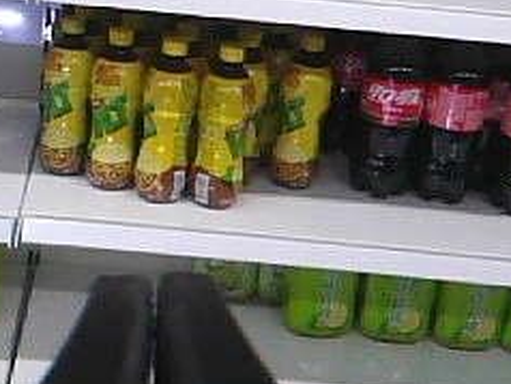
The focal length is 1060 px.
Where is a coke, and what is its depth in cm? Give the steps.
Location: (398, 65)
Opposite edges: (360, 111), (419, 121)
Span in the image = √((419 − 360)² + (121 − 111)²) = 60 px
Physical span ≈ 7.6 cm
Depth = focal length × physical span ÷ span in the image = 1060 × 7.6 ÷ 60 = 134.3 cm
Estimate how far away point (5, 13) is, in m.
1.521
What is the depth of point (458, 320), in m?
1.518
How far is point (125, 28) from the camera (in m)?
1.289
